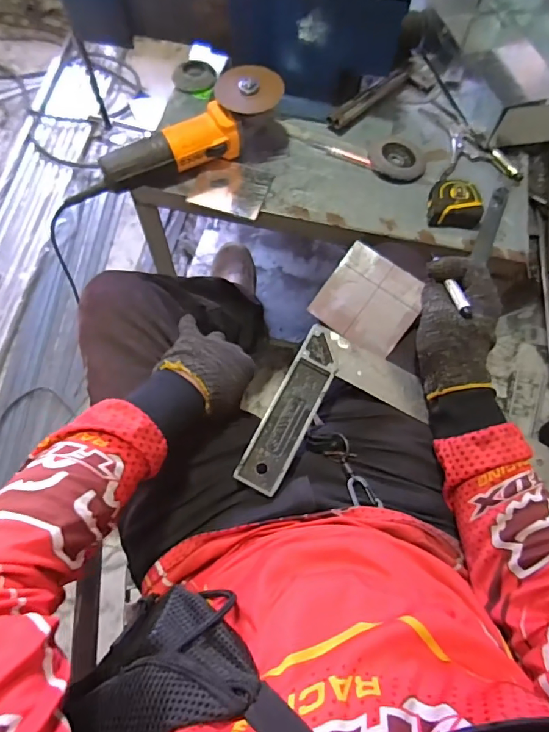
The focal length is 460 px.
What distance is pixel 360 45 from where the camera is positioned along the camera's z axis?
697 millimetres

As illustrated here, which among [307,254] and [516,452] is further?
[307,254]

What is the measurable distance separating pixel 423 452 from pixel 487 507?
0.273 feet

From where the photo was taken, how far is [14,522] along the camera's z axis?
30.5 centimetres

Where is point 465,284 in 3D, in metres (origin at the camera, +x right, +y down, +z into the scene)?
(0.196, -0.083, 0.470)

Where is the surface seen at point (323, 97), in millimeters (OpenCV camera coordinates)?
(84, -457, 784)

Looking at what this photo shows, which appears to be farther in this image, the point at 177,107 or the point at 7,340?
the point at 7,340

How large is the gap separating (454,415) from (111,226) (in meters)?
1.193

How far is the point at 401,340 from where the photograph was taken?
51.8cm

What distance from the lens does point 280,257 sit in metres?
1.156

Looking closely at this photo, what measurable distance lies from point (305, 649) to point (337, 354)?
0.288m

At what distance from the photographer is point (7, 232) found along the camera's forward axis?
4.247 feet

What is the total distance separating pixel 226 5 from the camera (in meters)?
0.674

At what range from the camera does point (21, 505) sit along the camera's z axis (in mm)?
317

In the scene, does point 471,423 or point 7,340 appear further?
point 7,340

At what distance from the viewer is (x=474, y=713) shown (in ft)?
0.841

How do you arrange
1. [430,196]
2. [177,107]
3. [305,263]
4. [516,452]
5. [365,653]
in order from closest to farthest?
[365,653]
[516,452]
[430,196]
[177,107]
[305,263]

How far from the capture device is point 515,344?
4.042 feet

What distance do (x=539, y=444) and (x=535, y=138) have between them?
0.704m

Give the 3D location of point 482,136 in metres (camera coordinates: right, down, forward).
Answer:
(0.336, -0.371, 0.744)

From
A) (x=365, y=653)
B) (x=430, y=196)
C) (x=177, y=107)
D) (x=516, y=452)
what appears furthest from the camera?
(x=177, y=107)

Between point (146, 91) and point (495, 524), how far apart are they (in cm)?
169.4

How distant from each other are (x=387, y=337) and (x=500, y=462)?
0.584 feet
